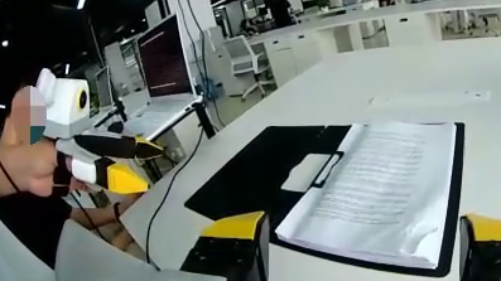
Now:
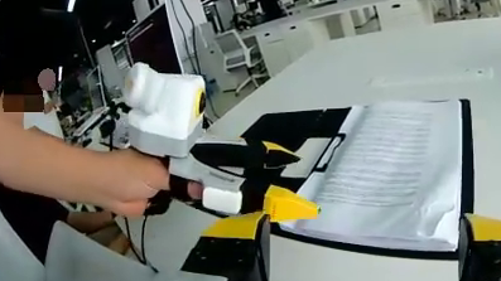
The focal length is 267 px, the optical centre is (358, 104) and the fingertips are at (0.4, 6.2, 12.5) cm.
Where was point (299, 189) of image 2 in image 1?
[297, 203]
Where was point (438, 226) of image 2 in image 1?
[419, 246]
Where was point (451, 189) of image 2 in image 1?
[436, 211]
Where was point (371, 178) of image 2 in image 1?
[364, 196]
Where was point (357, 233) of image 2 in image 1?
[349, 247]
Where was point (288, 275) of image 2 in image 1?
out of view
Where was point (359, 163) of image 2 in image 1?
[353, 181]
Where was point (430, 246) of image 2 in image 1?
[414, 263]
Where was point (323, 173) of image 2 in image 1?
[320, 189]
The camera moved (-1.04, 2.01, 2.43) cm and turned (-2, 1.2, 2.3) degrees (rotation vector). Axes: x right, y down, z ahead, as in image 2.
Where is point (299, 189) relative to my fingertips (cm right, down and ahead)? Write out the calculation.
Same point in image 1: (297, 203)
Lens distortion: small
Without the rotation = (297, 203) rotated by (2, -1.2, -2.3) degrees = (296, 195)
Shift in y = 195 - 189 = 6 px, too small to triangulate
Depth ≈ 35.5 cm
Right of the camera ≈ -8.2 cm
Down from the camera ≈ 12.0 cm
Offset = (right, down, depth) - fingertips = (-8.2, 12.0, 35.5) - (0.4, 6.2, 12.5) = (-8.6, 5.8, 23.0) cm
If I closed now, would that point be between the fingertips? no
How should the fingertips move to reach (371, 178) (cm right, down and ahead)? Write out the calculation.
Same point in image 1: (364, 196)
Lens distortion: small
Without the rotation = (364, 196) rotated by (2, -1.2, -2.3) degrees = (362, 185)
Shift in x = 362 - 371 = -9 px, too small to triangulate
Depth ≈ 33.7 cm
Right of the camera ≈ 1.8 cm
Down from the camera ≈ 9.6 cm
Offset = (right, down, depth) - fingertips = (1.8, 9.6, 33.7) - (0.4, 6.2, 12.5) = (1.4, 3.4, 21.2) cm
If I closed now, would that point be between the fingertips? no
